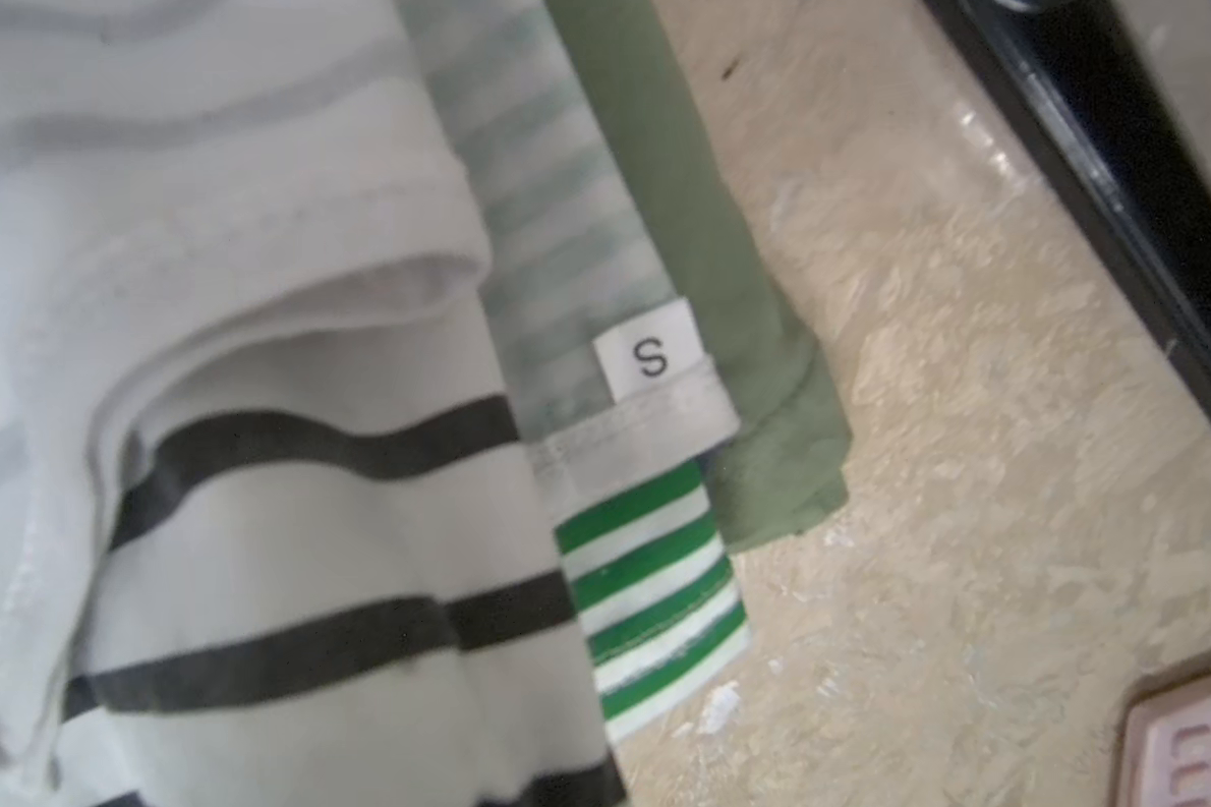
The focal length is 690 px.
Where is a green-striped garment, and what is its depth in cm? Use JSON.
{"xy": [646, 563], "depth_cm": 11.8}
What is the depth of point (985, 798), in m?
0.197
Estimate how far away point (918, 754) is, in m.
0.191
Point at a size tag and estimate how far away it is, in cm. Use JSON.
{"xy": [653, 346], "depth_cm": 10.2}
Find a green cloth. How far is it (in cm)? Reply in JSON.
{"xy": [775, 482], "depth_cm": 13.4}
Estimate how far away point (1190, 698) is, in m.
0.185
